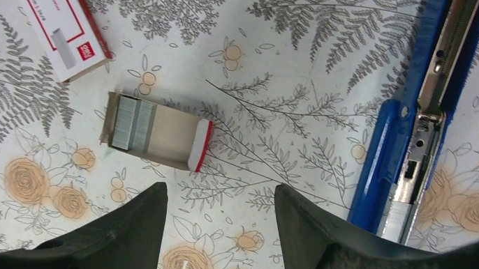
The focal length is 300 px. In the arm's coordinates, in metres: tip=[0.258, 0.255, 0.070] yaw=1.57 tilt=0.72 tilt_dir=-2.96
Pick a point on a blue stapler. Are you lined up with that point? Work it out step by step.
Blue stapler: at (415, 114)
Where the gripper would land if lowered vertically: (236, 163)
Gap right in the picture ~ 0.102 m
Gap up in the picture ~ 0.035 m
Picture right, in the arm's axes = (cos(yaw), sin(yaw)) = (cos(1.57), sin(1.57)) = (0.001, 1.000)
Picture up, in the arm's axes = (-sin(yaw), cos(yaw)) = (-1.000, 0.001)
Move = gap right * picture right + gap up * picture up = 0.102 * (0.001, 1.000) + 0.035 * (-1.000, 0.001) = (-0.035, 0.102) m
Target = tip + move = (0.258, 0.255) + (-0.035, 0.102) = (0.223, 0.357) m
Distance to move = sqrt((-0.035)**2 + 0.102**2) = 0.108 m
Lined up (within 0.02 m)? 0.108 >= 0.02, so no
